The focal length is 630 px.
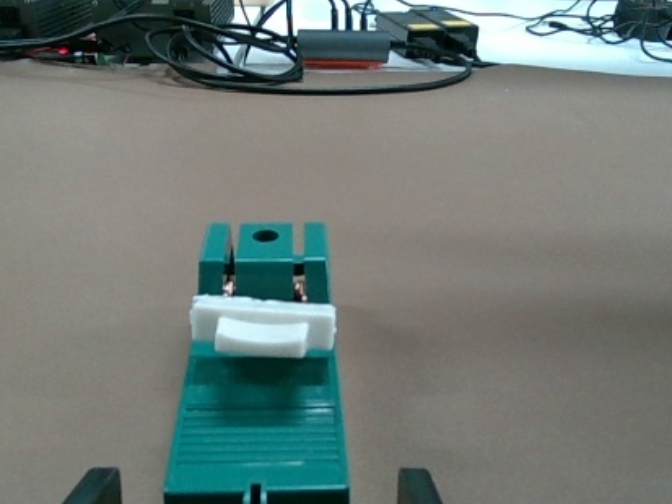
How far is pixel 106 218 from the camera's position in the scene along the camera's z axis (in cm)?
32.2

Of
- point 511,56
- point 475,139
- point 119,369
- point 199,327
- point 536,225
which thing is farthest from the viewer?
point 511,56

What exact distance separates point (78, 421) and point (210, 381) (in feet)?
0.186

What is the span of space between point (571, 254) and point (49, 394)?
0.768ft

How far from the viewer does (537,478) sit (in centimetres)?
18.1

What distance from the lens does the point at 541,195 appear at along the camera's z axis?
364mm

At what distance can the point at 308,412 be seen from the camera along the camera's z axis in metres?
0.161

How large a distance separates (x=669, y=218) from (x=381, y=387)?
215 millimetres

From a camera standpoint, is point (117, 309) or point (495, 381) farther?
point (117, 309)

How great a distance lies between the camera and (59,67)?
0.600 m

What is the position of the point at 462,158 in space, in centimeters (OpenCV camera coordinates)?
(8.1, -6.0, 41.4)

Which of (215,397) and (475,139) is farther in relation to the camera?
(475,139)

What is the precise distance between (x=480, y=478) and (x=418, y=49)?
56.2 cm

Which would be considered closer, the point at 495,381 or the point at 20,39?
the point at 495,381

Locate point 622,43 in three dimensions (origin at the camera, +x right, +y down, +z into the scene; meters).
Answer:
(0.347, -0.253, 0.790)

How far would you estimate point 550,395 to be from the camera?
0.700 feet

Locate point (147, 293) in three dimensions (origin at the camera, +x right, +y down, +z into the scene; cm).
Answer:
(-7.9, 1.8, 26.1)

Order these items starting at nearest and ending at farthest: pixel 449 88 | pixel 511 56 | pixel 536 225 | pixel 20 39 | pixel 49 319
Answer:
pixel 49 319, pixel 536 225, pixel 449 88, pixel 20 39, pixel 511 56

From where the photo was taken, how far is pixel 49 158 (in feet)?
1.294

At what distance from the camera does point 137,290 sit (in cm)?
26.3

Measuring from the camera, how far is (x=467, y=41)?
27.60 inches

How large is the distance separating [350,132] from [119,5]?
337mm

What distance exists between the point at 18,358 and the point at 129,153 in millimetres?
211
